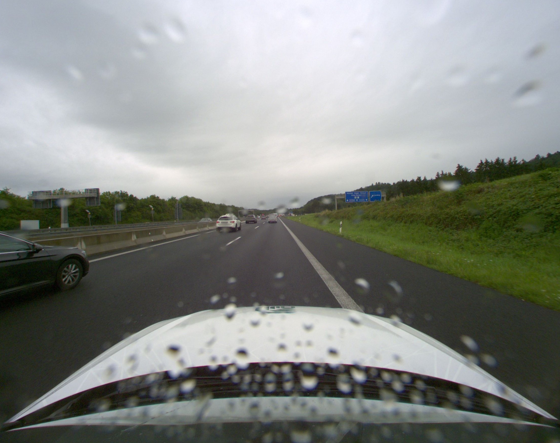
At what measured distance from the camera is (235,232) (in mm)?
22815

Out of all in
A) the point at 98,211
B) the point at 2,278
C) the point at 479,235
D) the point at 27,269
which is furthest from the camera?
the point at 98,211

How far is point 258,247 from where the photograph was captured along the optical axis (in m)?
12.0

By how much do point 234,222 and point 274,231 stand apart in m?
3.99

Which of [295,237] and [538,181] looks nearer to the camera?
[538,181]

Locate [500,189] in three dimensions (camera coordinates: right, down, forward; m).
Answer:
(10.79, -1.55, 12.36)

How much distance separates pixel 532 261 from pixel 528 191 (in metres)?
4.75

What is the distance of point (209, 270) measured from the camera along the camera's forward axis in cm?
690

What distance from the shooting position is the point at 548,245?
24.4ft

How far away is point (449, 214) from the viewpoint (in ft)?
42.9

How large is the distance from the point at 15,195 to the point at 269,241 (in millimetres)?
76823

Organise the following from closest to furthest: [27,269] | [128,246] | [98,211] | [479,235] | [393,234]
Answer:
1. [27,269]
2. [479,235]
3. [128,246]
4. [393,234]
5. [98,211]

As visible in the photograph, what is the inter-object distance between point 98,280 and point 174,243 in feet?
26.7

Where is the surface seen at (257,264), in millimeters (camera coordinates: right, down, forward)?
(-716, 1324, 7724)

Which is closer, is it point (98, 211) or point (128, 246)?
point (128, 246)

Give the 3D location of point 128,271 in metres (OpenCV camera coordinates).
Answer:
(-4.30, 1.39, 6.82)

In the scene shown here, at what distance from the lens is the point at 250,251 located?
34.9 feet

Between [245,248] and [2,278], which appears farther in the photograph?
[245,248]

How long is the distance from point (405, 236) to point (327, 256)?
7.35 m

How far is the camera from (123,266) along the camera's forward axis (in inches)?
299

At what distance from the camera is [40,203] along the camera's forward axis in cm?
4836

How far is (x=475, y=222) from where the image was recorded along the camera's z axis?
37.8 feet

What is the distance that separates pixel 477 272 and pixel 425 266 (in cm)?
143
